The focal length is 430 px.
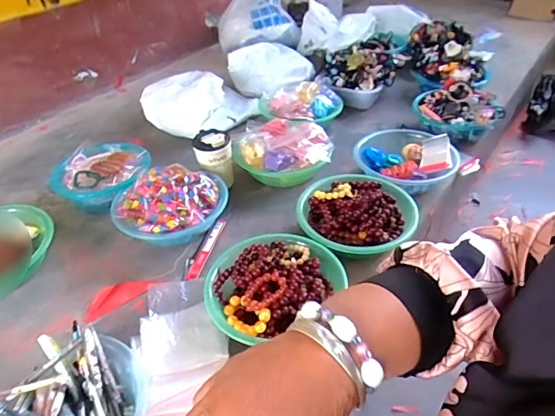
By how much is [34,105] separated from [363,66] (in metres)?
1.064

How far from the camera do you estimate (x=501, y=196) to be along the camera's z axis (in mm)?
1282

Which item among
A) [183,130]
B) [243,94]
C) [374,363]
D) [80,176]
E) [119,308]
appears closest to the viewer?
[374,363]

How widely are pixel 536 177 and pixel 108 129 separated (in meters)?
1.385

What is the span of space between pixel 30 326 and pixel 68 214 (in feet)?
1.029

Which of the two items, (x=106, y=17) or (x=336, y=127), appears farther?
(x=106, y=17)

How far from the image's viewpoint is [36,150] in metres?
1.263

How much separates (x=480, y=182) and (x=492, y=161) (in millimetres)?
180

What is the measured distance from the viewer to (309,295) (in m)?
0.737

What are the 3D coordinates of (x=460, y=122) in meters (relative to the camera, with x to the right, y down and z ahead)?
(0.473, -0.220, 1.121)

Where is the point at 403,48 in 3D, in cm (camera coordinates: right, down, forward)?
(44.5, -56.4, 153.5)

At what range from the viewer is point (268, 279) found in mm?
737

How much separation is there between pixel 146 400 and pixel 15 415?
0.551 feet

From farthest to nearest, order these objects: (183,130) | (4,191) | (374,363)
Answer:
(183,130), (4,191), (374,363)

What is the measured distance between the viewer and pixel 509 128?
1577 millimetres

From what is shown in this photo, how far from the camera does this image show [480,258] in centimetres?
32.0

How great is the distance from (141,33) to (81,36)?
24.4 centimetres

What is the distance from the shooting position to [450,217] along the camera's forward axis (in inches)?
46.85

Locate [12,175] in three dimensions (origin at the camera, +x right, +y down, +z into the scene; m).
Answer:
(-0.713, -0.088, 1.169)

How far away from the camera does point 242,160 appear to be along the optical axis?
104.5 cm

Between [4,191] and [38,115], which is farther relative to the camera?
[38,115]

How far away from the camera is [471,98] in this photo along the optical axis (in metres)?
1.117

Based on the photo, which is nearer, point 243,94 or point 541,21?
point 243,94
